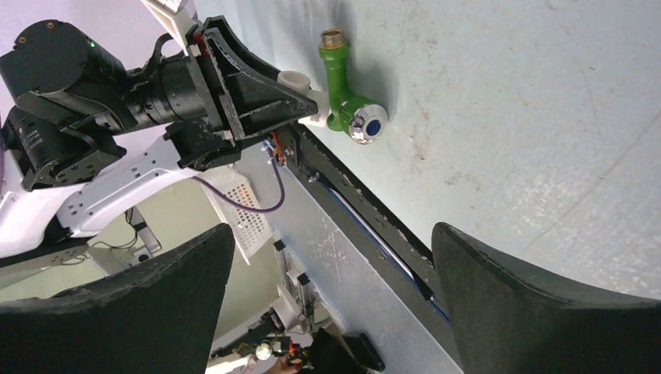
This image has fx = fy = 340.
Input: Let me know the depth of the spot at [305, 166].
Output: approximately 52.0 cm
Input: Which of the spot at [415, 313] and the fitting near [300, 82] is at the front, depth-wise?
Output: the fitting near [300, 82]
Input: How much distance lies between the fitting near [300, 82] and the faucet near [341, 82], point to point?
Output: approximately 5.3 cm
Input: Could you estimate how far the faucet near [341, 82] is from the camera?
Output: approximately 31.7 cm
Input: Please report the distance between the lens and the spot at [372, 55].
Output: approximately 28.3 cm
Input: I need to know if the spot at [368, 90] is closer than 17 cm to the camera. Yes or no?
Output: no
